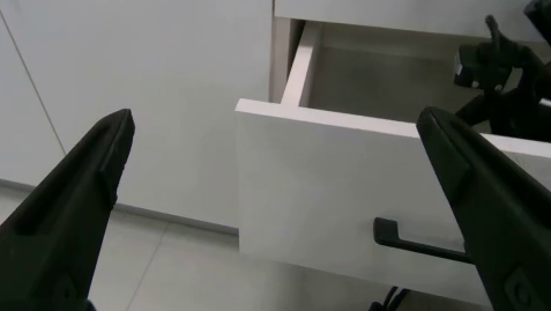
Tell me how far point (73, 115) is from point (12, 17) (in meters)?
0.167

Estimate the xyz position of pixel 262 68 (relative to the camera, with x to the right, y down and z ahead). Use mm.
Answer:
(-18, -112, 481)

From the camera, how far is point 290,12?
429 millimetres

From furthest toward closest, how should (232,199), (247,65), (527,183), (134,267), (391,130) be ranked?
(134,267)
(232,199)
(247,65)
(391,130)
(527,183)

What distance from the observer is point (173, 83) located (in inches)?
20.54

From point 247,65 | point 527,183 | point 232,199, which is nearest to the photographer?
point 527,183

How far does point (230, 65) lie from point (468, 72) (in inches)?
10.80

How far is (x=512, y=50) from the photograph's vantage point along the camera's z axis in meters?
0.352

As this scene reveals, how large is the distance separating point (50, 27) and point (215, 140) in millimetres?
281

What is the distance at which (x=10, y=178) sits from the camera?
0.753 metres

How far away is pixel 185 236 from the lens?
31.51 inches

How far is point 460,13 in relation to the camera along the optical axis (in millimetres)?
401

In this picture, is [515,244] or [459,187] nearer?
[515,244]

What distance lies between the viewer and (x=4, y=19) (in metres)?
0.501

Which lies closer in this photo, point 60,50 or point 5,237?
point 5,237

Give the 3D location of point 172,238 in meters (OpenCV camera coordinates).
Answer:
(-0.223, 0.178, 0.799)

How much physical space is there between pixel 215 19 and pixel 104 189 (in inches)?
15.36

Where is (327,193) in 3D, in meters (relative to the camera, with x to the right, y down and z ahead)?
(0.048, 0.036, 0.360)

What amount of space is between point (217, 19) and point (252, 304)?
52.8 cm

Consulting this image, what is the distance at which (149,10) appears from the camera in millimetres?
455

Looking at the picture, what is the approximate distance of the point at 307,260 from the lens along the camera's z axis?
1.449ft

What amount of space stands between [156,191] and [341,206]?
43.0cm

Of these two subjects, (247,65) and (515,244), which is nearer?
(515,244)
